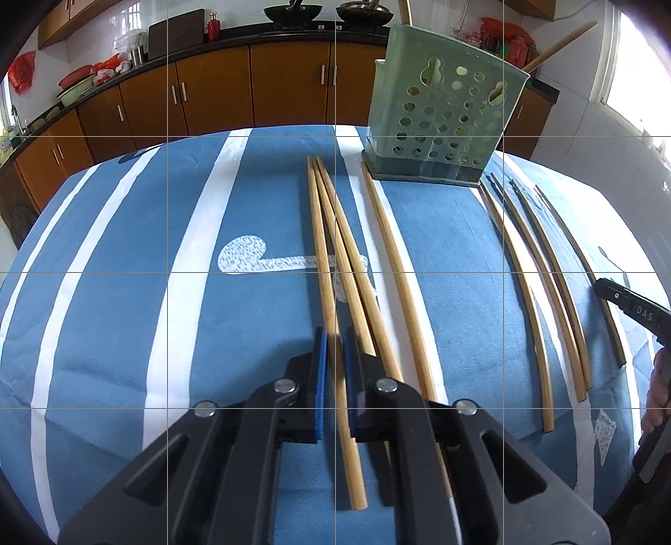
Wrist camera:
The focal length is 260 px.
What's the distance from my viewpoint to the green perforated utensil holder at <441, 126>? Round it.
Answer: 7 inches.
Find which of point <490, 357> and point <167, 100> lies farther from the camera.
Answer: Probably point <167, 100>.
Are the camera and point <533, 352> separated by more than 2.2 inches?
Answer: yes
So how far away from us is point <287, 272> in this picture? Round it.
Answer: Approximately 6 inches.
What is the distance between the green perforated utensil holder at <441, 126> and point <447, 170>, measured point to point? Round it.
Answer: I'd say 2 inches.
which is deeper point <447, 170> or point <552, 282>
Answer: Farther: point <447, 170>
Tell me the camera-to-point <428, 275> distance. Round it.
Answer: I'd say 6 inches.
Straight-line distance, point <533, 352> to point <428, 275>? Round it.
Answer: Around 4 inches.
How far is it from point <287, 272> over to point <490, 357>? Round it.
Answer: Just about 5 inches.
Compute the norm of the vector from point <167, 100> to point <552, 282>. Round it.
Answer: About 62 inches.
